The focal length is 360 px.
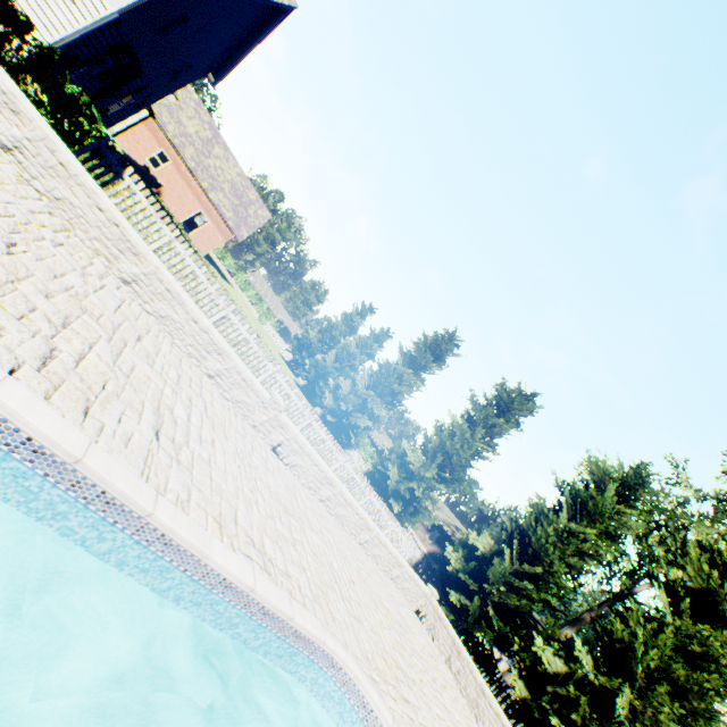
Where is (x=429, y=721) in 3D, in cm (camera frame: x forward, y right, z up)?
(716, 131, -706)

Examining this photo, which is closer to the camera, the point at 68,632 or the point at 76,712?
the point at 68,632

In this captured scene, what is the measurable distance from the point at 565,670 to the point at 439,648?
3.98m

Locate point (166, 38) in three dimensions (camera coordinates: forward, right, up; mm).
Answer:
(14570, -7900, 13045)

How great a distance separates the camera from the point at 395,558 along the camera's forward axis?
42.1 ft

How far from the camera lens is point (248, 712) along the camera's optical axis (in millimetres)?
5137

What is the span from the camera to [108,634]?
3.88 metres

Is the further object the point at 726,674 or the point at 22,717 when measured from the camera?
the point at 726,674

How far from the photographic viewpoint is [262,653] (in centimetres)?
486

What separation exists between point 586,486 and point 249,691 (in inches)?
694

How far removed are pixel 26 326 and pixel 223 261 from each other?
75.9m

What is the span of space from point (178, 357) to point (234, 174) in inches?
1326

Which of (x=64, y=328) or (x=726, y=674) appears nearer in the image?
(x=64, y=328)

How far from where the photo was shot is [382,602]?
9883mm

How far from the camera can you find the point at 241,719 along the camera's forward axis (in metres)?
5.13

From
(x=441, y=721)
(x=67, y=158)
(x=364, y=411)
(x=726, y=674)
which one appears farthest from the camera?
(x=364, y=411)

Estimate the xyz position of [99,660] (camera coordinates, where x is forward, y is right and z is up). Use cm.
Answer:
(395, -287, -323)

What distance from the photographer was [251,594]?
442cm

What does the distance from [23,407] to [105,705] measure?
12.6 ft

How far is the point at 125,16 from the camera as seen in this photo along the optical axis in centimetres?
1193

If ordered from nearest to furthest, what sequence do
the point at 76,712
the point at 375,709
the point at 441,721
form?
the point at 76,712, the point at 375,709, the point at 441,721

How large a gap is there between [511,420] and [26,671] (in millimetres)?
20842

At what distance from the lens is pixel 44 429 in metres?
2.96
